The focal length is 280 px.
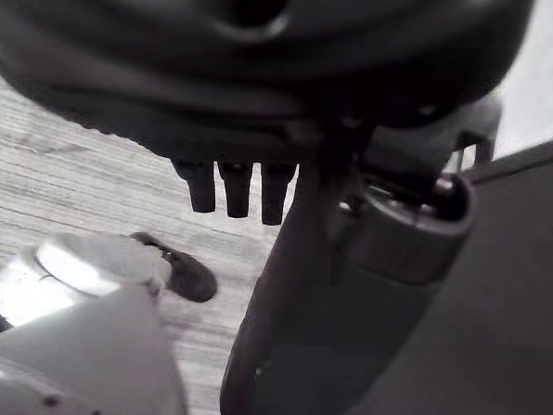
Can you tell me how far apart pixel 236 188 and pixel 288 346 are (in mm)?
82

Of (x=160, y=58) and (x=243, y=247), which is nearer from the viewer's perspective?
(x=160, y=58)

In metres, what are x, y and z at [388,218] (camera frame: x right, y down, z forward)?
(0.020, 0.002, 0.050)

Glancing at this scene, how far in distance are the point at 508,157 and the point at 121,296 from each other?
12.73 inches

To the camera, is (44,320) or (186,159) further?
(44,320)

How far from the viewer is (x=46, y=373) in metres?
0.115

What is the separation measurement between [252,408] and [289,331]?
49 millimetres

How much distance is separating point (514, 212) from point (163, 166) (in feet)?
1.938

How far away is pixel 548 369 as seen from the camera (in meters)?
0.164

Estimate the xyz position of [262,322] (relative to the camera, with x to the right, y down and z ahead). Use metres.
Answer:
(-0.004, 0.035, 0.083)

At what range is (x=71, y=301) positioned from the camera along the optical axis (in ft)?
0.660

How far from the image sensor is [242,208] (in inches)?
6.21

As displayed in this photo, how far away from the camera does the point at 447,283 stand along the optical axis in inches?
9.92

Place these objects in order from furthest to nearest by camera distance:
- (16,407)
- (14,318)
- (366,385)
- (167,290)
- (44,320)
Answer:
(167,290) > (14,318) > (44,320) > (16,407) > (366,385)

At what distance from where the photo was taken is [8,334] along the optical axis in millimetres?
129

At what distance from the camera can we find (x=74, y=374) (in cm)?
12.1

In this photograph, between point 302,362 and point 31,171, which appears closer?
point 302,362

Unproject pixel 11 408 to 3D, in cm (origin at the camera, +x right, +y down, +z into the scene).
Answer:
(-10.0, 7.6, 9.8)

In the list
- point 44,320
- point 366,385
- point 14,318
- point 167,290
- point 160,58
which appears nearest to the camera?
point 160,58

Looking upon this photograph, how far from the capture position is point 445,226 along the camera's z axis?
0.049 m

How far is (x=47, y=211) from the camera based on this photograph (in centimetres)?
54.1

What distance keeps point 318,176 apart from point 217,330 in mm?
530
